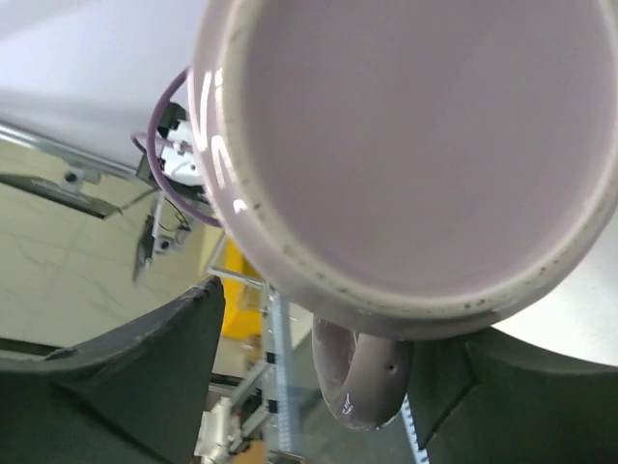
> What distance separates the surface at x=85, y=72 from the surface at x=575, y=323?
34.7 in
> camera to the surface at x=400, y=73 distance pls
3.1 in
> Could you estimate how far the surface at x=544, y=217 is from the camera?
3.2 in
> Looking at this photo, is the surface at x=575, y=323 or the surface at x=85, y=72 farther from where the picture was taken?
the surface at x=85, y=72
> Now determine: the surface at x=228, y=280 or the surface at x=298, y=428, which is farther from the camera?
the surface at x=228, y=280
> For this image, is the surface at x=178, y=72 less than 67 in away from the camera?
yes
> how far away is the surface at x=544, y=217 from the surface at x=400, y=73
1.7 in
